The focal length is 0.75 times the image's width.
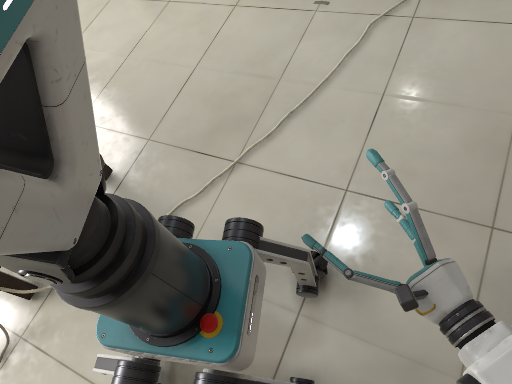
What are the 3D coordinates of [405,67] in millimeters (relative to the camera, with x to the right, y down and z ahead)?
(533, -444, 1378)

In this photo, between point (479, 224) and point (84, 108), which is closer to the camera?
point (84, 108)

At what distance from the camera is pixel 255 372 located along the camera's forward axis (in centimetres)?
100.5

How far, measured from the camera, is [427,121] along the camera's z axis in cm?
124.6

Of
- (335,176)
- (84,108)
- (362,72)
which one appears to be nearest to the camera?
(84,108)

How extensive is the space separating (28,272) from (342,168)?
0.99 metres

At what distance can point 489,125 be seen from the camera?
118.4 cm

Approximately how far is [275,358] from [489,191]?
0.75 m

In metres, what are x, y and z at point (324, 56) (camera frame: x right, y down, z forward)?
(0.267, -0.528, 1.506)

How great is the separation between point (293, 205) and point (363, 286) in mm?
325

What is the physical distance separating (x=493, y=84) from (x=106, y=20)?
6.008ft

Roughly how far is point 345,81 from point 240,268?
3.121ft

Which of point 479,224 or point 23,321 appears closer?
point 479,224

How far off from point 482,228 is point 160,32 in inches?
63.10

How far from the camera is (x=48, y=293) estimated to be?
1.29 m

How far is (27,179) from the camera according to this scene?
0.935 feet

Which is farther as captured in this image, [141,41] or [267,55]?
[141,41]

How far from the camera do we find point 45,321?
1.24 metres

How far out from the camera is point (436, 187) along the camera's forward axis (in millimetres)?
1129

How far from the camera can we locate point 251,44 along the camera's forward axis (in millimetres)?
1650

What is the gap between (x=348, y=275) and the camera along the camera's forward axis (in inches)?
21.71

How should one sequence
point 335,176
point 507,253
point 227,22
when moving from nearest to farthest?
point 507,253 → point 335,176 → point 227,22

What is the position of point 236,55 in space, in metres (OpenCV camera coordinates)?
(-0.083, -0.579, 1.639)
